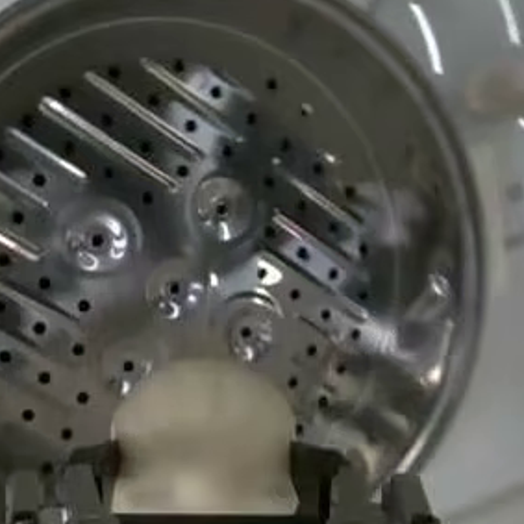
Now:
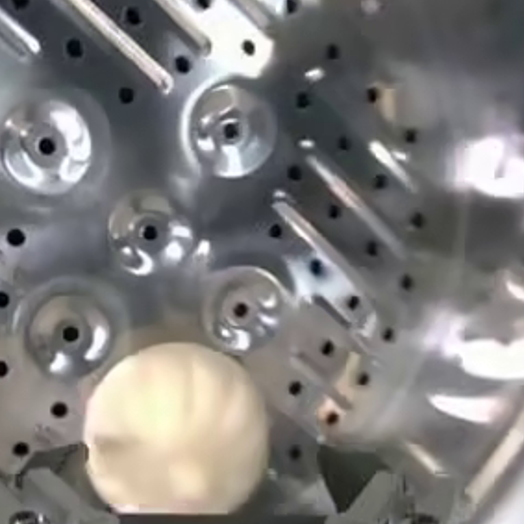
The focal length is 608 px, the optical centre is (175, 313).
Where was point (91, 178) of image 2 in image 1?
[130, 258]
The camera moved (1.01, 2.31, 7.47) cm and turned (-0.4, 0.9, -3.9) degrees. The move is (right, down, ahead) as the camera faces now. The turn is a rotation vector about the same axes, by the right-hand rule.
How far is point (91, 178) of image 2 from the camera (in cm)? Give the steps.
In image 1: (130, 258)
Lens distortion: small
Corrected for the turn = (130, 258) rotated by (0.4, -0.9, 3.9) degrees = (124, 250)
Disparity in y = 250 - 178 = 72 px
Pixels from centre = 250 - 313 = -63 px
Depth = (focal length * move down - pixels from centre * move ahead) / disparity = (608 * 2.31 - (-63) * 7.47) / 72 = (1404.48 - (-470.61)) / 72 = 1875.09 / 72 = 26.0 cm
